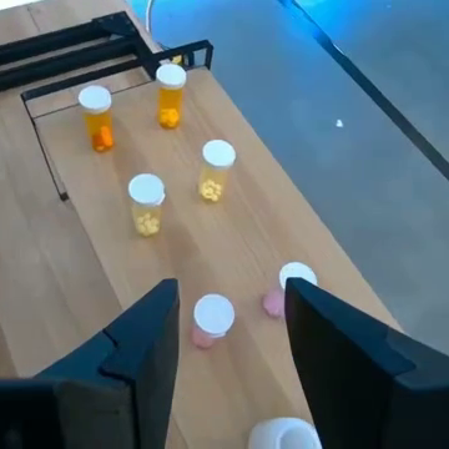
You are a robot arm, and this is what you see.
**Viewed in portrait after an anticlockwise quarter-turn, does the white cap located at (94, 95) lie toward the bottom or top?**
bottom

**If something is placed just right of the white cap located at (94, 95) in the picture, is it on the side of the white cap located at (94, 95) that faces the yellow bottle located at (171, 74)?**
yes

